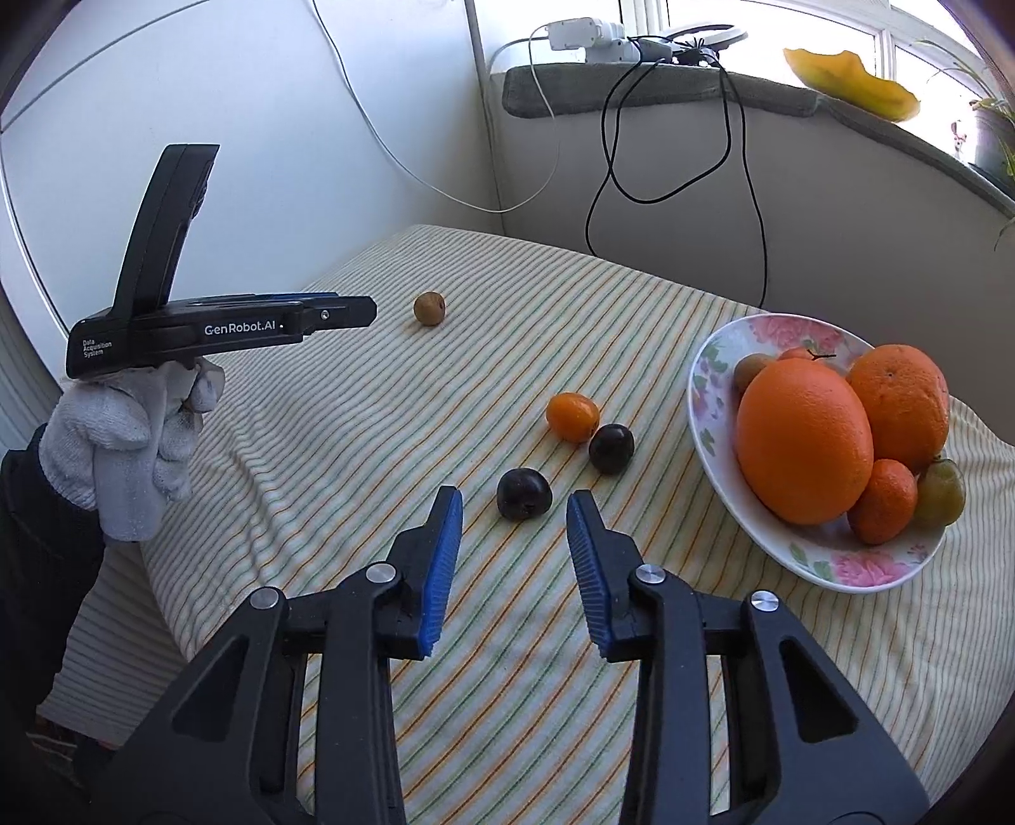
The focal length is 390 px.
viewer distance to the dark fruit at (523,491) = 0.165 m.
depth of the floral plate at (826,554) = 0.113 m.
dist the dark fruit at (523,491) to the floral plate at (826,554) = 0.138 m.
